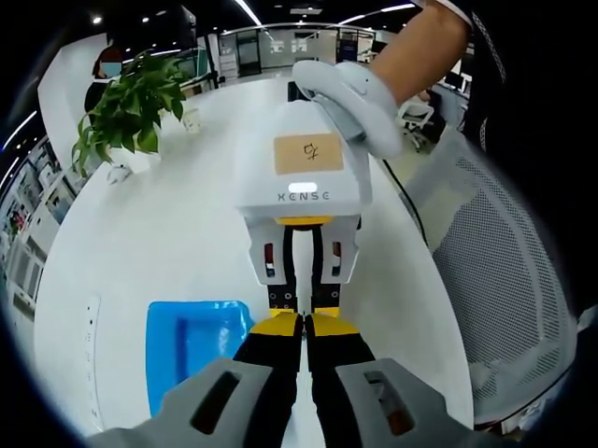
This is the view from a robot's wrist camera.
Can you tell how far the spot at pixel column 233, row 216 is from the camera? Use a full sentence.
From the lens, the spot at pixel column 233, row 216 is about 12.0 in away.

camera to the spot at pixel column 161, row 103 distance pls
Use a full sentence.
The range from the camera to the spot at pixel column 161, row 103 is 13.1 in.

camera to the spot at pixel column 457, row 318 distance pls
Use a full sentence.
The z-distance from the camera to the spot at pixel column 457, row 318 is 7.9 in.

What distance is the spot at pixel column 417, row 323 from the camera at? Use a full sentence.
From the lens, the spot at pixel column 417, row 323 is about 7.3 in away.

